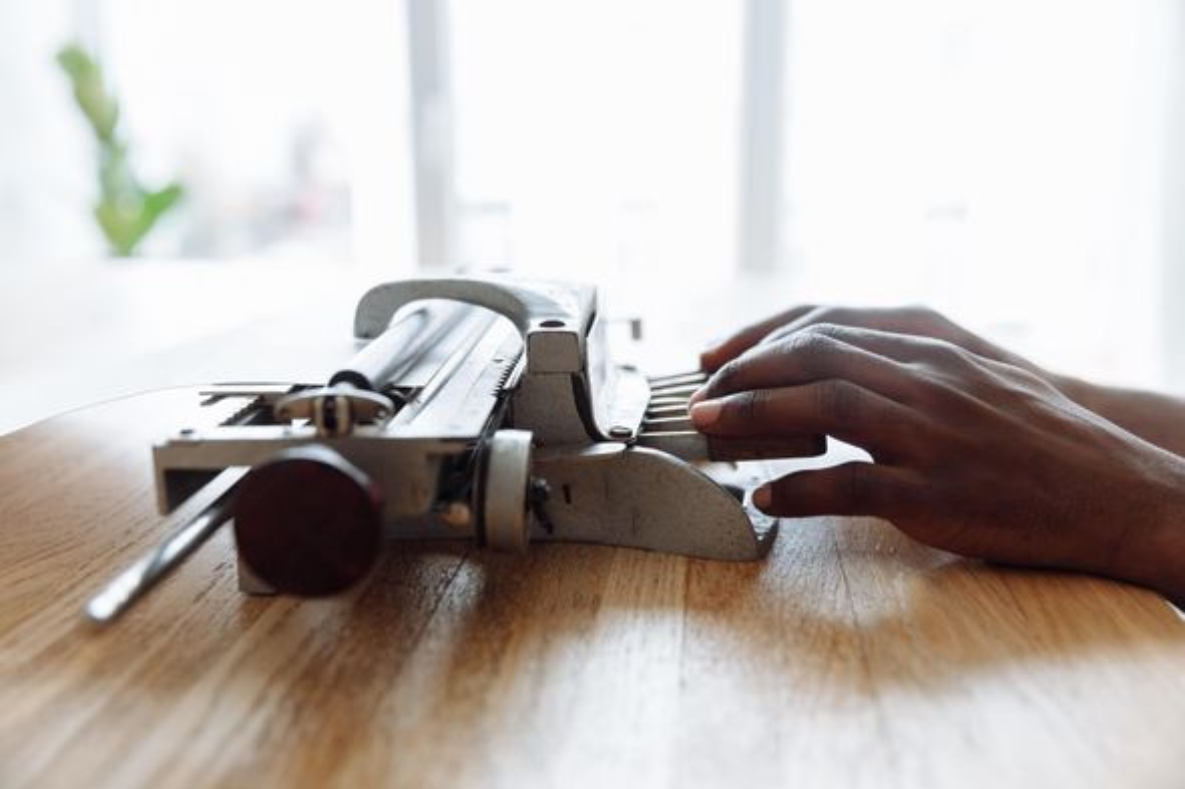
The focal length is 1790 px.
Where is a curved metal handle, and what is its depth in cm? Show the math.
Location: (509, 300)
Edge pixels: (364, 296), (591, 324)
Apparent size = sqrt((591 - 364)**2 + (324 - 296)**2) = 229 px
Actual size ~ 9.5 cm
Depth = focal length * actual size / apparent size = 1790 * 9.5 / 229 = 74.3 cm
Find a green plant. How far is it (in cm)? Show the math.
Location: (113, 161)
Edge pixels: (75, 45), (141, 239)
Apparent size = sqrt((141 - 75)**2 + (239 - 45)**2) = 205 px
Actual size ~ 28.8 cm
Depth = focal length * actual size / apparent size = 1790 * 28.8 / 205 = 251.5 cm
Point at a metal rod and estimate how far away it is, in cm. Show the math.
Location: (161, 559)
Edge pixels: (91, 621), (246, 474)
Apparent size = sqrt((246 - 91)**2 + (621 - 474)**2) = 214 px
Actual size ~ 6.7 cm
Depth = focal length * actual size / apparent size = 1790 * 6.7 / 214 = 56.0 cm
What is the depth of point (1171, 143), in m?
1.965
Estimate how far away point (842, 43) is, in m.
2.140
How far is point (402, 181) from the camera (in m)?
2.341
